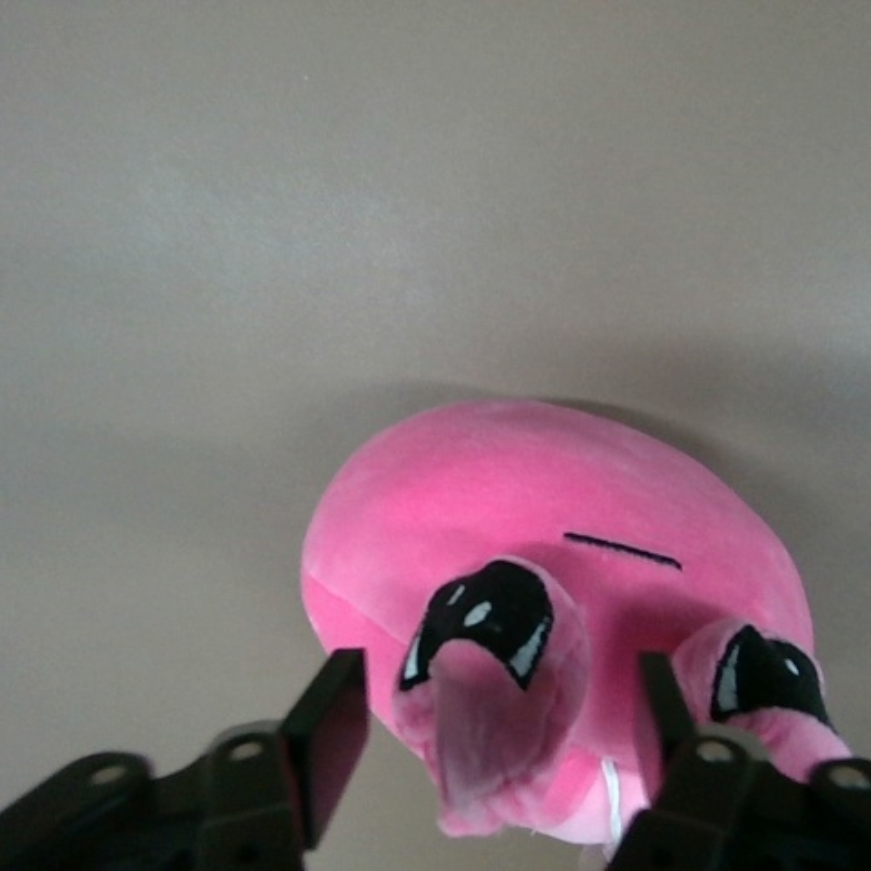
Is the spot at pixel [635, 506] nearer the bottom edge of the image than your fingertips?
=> No.
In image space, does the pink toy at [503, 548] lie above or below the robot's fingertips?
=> Above.
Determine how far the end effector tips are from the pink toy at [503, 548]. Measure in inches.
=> Roughly 1.7 in.
